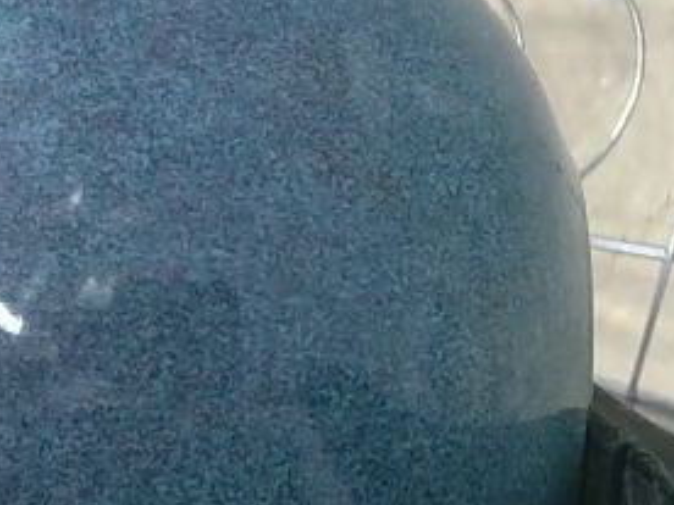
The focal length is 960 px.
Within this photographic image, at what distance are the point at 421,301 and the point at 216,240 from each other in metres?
0.019

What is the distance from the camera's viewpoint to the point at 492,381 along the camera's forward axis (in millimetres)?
90

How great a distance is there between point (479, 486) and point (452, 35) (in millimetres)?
44

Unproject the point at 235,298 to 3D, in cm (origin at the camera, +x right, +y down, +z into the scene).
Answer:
(-0.8, 0.4, 7.9)

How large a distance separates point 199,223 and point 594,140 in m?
0.256

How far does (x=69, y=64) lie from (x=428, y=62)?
0.033 m

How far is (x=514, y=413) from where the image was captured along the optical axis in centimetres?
9.2

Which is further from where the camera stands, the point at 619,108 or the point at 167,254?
the point at 619,108

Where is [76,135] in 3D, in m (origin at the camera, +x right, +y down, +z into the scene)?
(-0.021, -0.010, 0.078)

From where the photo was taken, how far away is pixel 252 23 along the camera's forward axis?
8.3cm

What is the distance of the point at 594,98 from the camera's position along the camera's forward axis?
0.315m

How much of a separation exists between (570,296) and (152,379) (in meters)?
0.046

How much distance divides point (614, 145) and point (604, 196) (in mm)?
16

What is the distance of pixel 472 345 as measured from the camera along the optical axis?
3.48 inches

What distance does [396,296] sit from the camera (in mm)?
84

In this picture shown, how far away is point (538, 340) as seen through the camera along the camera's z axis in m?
0.095

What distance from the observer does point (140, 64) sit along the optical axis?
0.262 feet

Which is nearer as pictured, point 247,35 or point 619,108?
point 247,35

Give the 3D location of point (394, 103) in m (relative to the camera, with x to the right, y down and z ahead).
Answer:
(0.005, -0.014, 0.087)

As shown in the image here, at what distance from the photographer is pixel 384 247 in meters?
0.084

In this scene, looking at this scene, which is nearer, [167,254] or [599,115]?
[167,254]
